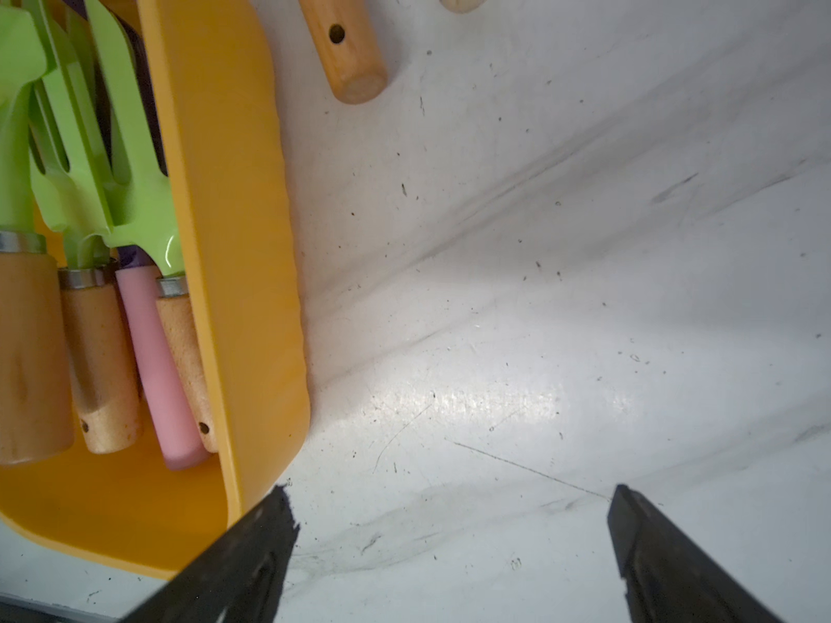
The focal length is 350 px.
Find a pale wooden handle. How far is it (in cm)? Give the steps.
Pixel: (341, 29)
Edges: (319, 55), (375, 35)
Span in pixels = √((375 − 319)² + (55 − 35)²) = 59 px
True span ≈ 2.1 cm
Distance = focal length × true span / span in pixels = 350 × 2.1 / 59 = 12.5 cm
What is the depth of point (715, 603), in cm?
6.0
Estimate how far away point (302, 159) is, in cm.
16.0
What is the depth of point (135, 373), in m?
0.187
